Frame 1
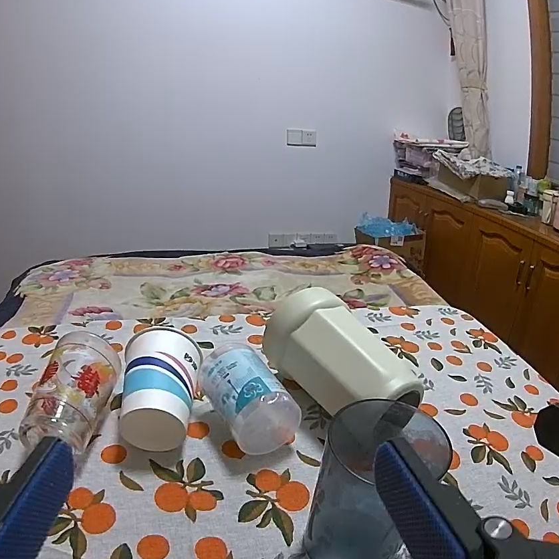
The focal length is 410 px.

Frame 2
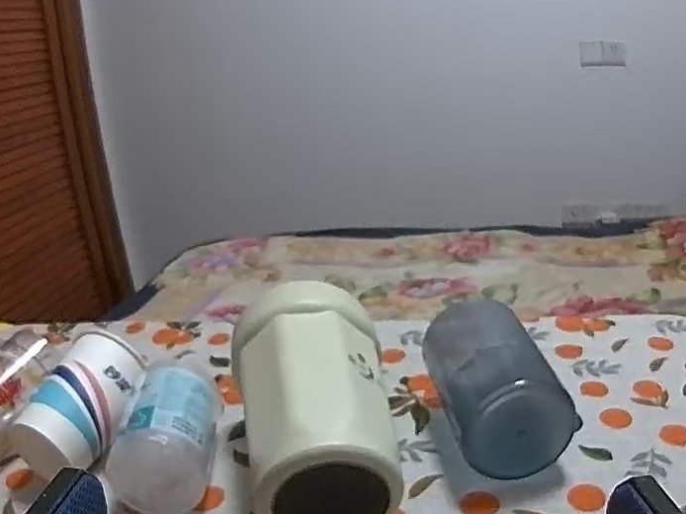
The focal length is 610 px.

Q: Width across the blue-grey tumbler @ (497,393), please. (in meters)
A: ~0.062 metres.
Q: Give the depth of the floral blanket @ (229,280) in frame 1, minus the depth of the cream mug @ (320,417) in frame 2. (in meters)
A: 1.055 metres.
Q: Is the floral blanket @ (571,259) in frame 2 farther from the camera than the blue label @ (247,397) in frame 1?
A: Yes.
